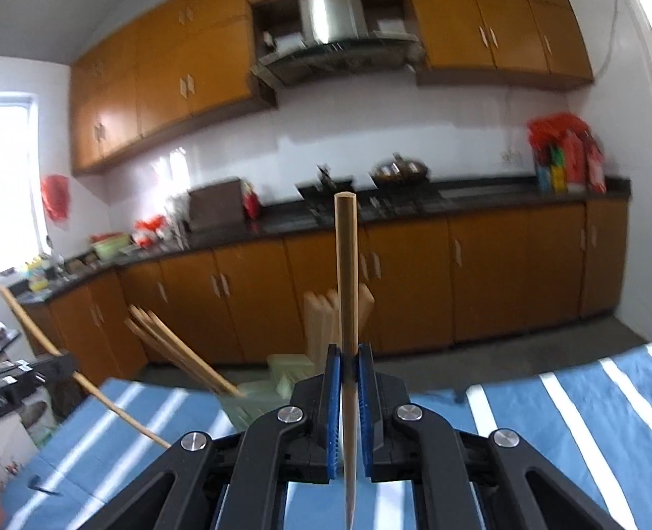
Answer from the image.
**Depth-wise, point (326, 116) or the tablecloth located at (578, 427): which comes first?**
Between point (326, 116) and the tablecloth located at (578, 427), the one closer to the camera is the tablecloth located at (578, 427).

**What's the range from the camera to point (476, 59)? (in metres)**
The estimated depth of point (476, 59) from the camera is 1.22 meters.

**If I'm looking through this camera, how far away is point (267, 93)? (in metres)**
The distance between the lens and point (267, 93) is 1.60 meters.

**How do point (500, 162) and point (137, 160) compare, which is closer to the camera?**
Between point (500, 162) and point (137, 160), the one closer to the camera is point (500, 162).

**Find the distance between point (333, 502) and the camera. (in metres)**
Point (333, 502) sits 0.27 meters from the camera.

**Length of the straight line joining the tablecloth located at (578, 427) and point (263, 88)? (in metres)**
From the tablecloth located at (578, 427) to point (263, 88) it is 1.87 meters.

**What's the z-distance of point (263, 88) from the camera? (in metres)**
The distance between the lens and point (263, 88) is 1.52 meters.

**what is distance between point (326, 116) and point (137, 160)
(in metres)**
Taking depth into account, point (326, 116) and point (137, 160) are 1.48 meters apart.

